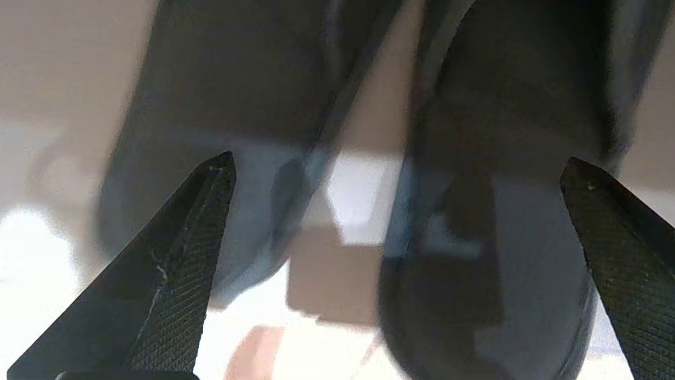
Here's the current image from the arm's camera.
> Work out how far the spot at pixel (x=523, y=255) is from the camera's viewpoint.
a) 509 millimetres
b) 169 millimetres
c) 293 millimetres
b
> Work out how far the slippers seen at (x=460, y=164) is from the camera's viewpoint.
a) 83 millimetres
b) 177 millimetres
b
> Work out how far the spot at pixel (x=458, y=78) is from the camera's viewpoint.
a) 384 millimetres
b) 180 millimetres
b
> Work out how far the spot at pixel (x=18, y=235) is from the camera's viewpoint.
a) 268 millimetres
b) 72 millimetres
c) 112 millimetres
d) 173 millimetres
d
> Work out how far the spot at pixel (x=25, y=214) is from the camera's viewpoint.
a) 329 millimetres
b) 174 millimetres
b
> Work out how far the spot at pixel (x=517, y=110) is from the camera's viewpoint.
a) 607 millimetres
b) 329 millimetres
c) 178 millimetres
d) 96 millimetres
c
